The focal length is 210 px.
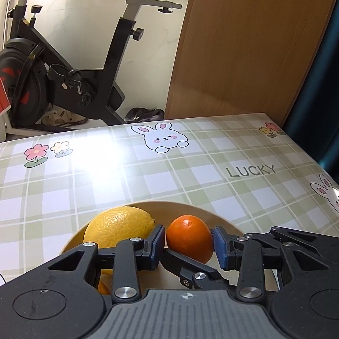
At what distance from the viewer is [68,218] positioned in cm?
20.4

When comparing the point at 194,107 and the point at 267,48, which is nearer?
the point at 267,48

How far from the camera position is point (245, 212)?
0.24 meters

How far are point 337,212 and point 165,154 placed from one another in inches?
11.29

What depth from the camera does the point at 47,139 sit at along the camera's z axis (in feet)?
0.97

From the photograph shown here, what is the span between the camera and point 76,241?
162mm

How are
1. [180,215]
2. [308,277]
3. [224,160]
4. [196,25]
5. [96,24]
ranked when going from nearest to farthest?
1. [308,277]
2. [180,215]
3. [224,160]
4. [196,25]
5. [96,24]

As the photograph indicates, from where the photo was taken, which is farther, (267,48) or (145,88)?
(145,88)

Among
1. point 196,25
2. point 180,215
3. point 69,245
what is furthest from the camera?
point 196,25

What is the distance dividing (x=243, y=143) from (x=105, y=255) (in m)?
0.32

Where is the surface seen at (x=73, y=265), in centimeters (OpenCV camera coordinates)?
(-4.3, 4.1, 8.0)

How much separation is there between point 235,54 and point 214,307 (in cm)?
47.5

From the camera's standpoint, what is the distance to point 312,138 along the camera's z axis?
0.44m

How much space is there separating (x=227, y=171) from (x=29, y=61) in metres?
0.95

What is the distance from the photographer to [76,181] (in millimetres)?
241

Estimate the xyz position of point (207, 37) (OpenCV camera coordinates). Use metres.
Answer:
(0.074, -0.285, 0.387)

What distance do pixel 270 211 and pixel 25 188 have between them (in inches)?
12.25

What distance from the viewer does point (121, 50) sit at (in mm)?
705

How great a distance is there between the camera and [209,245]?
0.475 ft

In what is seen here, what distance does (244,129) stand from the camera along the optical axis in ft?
1.30

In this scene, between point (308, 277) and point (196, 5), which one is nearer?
point (308, 277)

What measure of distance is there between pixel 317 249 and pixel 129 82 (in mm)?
1140

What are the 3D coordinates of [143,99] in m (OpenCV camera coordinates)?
(-0.150, -0.392, 1.141)
